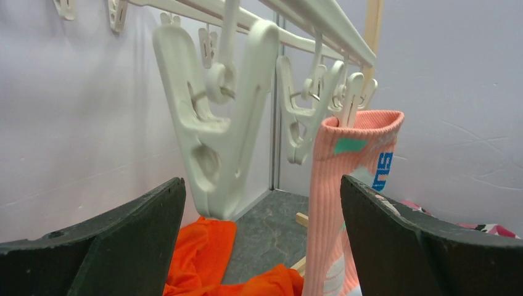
If this photo were flipped horizontally, left to right, would the dangling white clip at <116, 15> be on the right or left side of the pink sock at <353, 150>? Return JSON.
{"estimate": "right"}
Suppose the lens faces south horizontally: is the dangling white clip at <116, 15> more to the east or west of the image centre? Return JSON.
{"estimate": "east"}
Applying a synthetic depth-of-field filter focused right near the lens, which would lose more detail, the dangling white clip at <116, 15> or the pink sock at <353, 150>? Return JSON.
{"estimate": "the dangling white clip"}
If a background remover erased everything farther away than the nearer of the dangling white clip at <116, 15> and the pink sock at <353, 150>, would the dangling white clip at <116, 15> survive? Return JSON.
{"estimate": "no"}
Panning which way, right or left, would be sensible if you want the pink sock at <353, 150> centred in the shot? Return JSON.
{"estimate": "right"}
